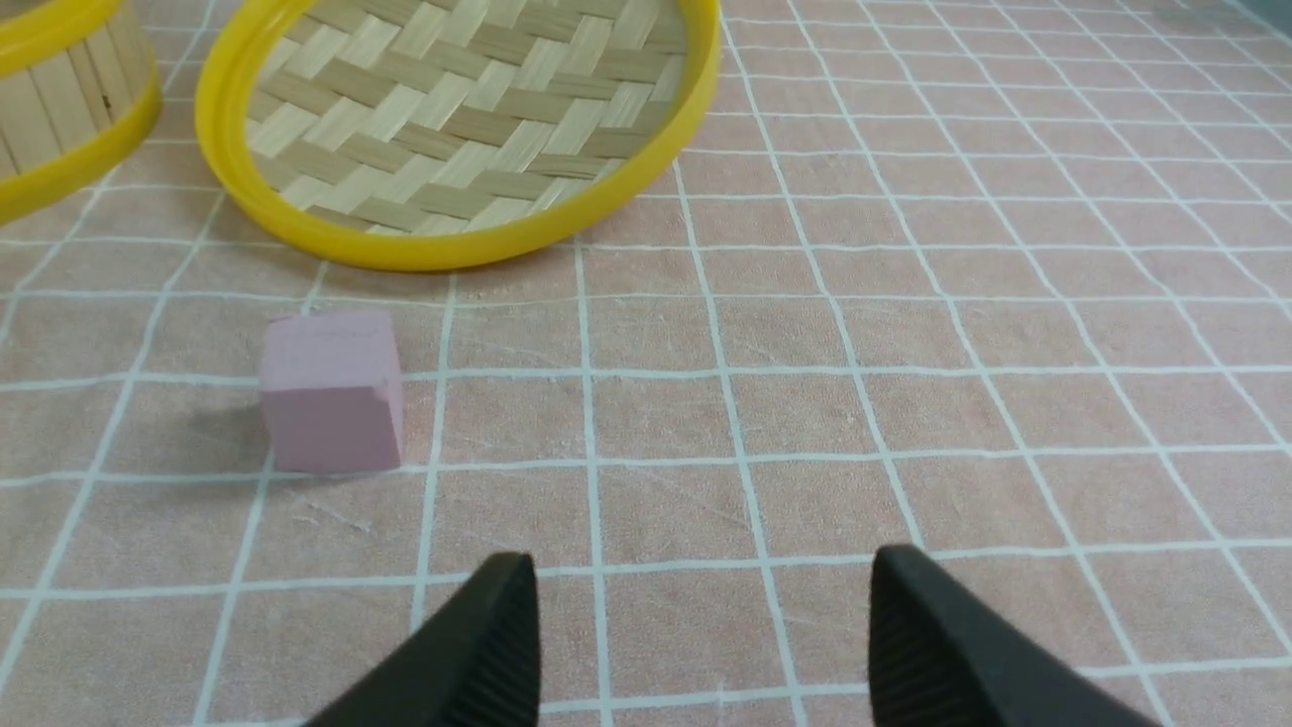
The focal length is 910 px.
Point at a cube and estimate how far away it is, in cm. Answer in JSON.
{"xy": [329, 361], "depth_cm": 25.9}
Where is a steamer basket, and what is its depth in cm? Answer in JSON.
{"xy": [432, 129], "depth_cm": 40.2}
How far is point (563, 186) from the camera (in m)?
0.37
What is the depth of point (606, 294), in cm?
34.5
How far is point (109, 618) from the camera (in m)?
0.23
